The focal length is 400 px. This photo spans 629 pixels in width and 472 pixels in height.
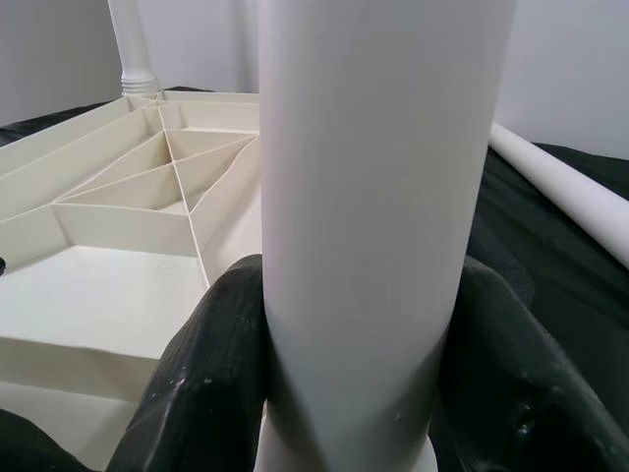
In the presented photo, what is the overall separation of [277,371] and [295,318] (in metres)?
0.012

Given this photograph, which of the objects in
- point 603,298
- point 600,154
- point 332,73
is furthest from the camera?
point 600,154

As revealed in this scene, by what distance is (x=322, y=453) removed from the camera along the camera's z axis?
6.9cm

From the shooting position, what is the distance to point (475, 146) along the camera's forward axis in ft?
0.188

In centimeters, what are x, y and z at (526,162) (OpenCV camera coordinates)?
(27.2, -9.0, 50.8)

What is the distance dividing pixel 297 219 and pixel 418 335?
0.026m

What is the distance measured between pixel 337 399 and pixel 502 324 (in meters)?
0.029

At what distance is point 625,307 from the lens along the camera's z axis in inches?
12.53

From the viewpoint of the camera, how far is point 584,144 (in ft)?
1.621

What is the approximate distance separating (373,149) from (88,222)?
304mm

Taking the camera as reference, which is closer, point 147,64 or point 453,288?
point 453,288

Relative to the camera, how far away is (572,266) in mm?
364

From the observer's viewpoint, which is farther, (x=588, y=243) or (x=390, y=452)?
(x=588, y=243)

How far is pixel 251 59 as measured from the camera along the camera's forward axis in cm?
69.7

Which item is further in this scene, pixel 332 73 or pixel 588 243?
pixel 588 243

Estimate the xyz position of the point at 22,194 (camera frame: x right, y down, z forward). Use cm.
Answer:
(-23.3, -3.1, 31.4)

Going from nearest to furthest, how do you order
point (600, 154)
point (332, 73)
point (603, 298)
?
1. point (332, 73)
2. point (603, 298)
3. point (600, 154)

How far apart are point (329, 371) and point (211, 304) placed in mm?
22

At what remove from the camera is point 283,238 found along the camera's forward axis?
0.060 metres

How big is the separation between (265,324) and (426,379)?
2.9cm

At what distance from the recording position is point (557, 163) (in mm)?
477

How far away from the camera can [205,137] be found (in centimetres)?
42.1

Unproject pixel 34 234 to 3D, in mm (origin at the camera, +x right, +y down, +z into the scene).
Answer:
(-206, 1, 290)
